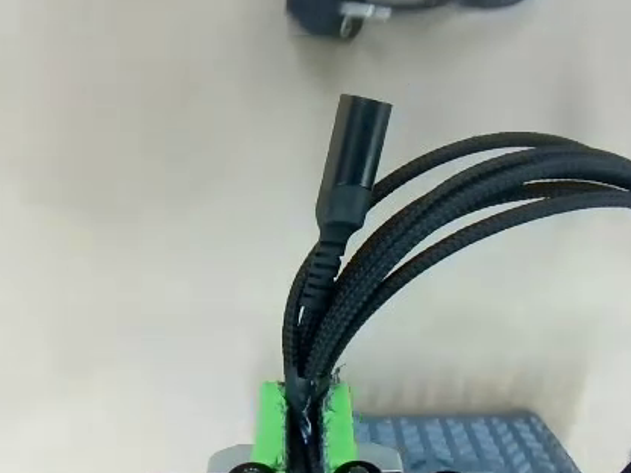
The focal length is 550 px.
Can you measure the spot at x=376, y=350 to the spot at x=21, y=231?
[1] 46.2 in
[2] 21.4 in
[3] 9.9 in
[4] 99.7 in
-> [3] 9.9 in
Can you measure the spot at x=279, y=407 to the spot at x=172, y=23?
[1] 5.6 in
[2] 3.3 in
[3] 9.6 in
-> [3] 9.6 in
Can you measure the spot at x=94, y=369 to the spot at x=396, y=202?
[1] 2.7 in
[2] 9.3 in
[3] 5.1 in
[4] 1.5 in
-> [2] 9.3 in
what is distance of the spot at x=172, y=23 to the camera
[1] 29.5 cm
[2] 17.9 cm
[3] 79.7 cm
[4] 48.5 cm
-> [1] 29.5 cm
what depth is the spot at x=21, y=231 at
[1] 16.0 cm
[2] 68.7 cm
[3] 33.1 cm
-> [3] 33.1 cm
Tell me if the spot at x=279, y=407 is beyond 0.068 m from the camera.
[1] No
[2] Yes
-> [2] Yes
